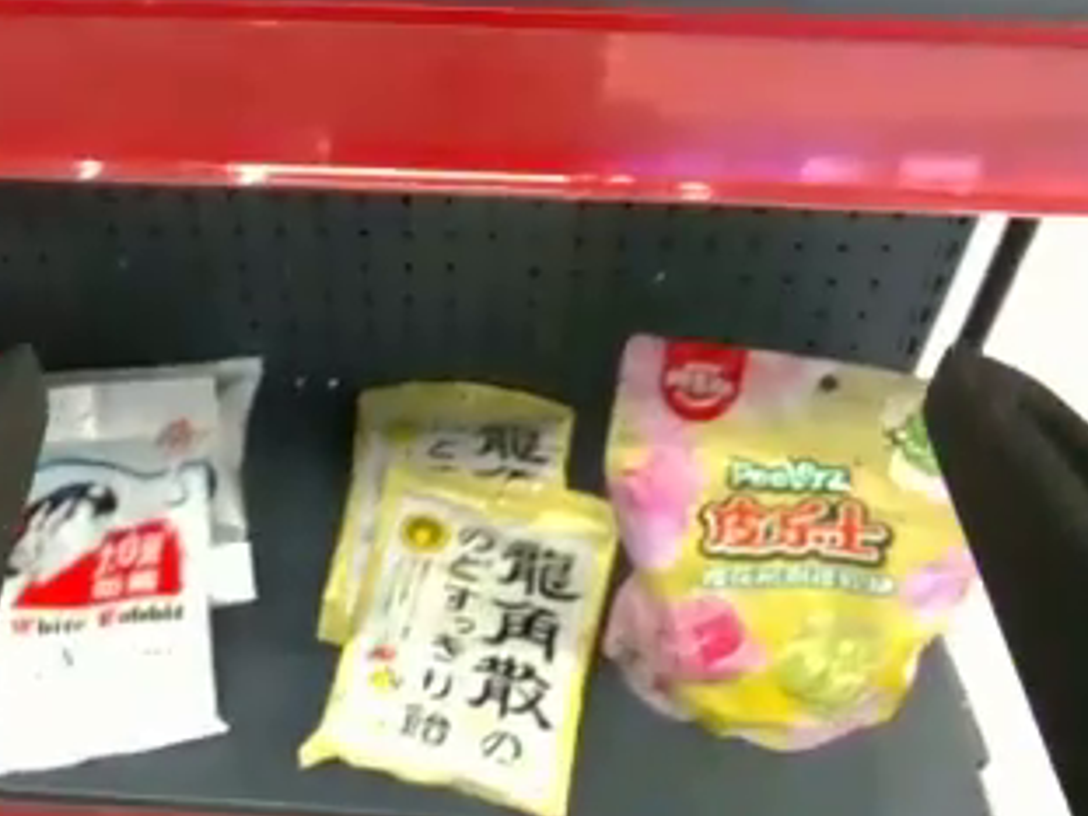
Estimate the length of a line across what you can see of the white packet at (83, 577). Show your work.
Real size ~ 21.3 cm
Opposite edges: (77, 386), (89, 758)
Size in pixels = sqrt((89 - 77)**2 + (758 - 386)**2) = 372 px
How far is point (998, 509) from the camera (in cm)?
11.4
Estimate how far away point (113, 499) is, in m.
0.639
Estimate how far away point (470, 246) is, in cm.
68.1
